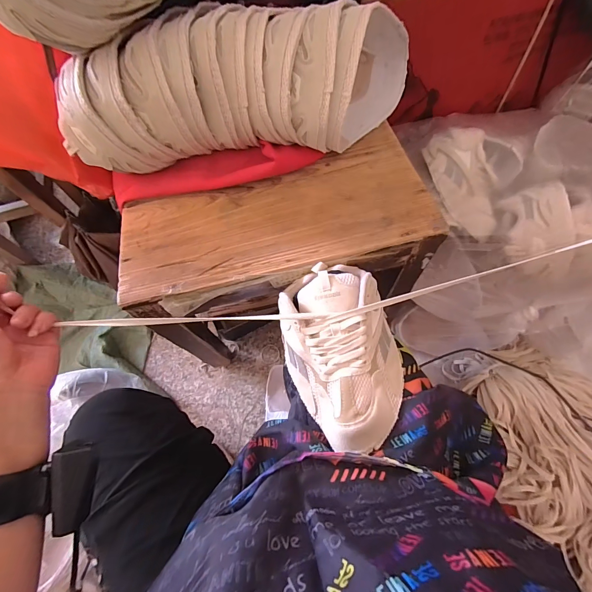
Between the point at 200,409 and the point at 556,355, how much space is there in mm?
849

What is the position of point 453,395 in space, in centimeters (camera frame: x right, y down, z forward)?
(20.2, 12.8, 41.5)

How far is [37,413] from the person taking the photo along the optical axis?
289 millimetres

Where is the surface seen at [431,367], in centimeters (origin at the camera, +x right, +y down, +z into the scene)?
(31.7, 16.8, 76.0)

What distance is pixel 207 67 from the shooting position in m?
0.359

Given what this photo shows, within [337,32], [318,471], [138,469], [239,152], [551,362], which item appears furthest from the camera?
[551,362]

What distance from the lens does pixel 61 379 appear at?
0.662 metres

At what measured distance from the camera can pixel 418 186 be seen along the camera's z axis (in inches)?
17.32

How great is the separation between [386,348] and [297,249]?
0.166 m

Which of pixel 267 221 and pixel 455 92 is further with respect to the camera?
pixel 455 92

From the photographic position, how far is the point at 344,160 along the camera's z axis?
46.8 centimetres

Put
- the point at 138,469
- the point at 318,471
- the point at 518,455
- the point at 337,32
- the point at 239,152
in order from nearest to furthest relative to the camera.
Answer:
1. the point at 318,471
2. the point at 337,32
3. the point at 138,469
4. the point at 239,152
5. the point at 518,455

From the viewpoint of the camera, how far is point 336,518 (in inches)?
9.19

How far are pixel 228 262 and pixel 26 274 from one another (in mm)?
806

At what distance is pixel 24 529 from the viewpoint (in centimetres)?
26.0

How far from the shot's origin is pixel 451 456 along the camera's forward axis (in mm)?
368

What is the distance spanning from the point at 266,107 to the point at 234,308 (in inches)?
16.89

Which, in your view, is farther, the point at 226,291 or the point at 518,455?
the point at 518,455

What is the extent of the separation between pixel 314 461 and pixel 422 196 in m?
0.351

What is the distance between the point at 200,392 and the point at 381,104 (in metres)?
0.720

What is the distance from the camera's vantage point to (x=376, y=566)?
18.4 cm

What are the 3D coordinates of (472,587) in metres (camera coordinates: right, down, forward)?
(0.091, 0.150, 0.167)

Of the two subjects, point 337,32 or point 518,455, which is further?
point 518,455
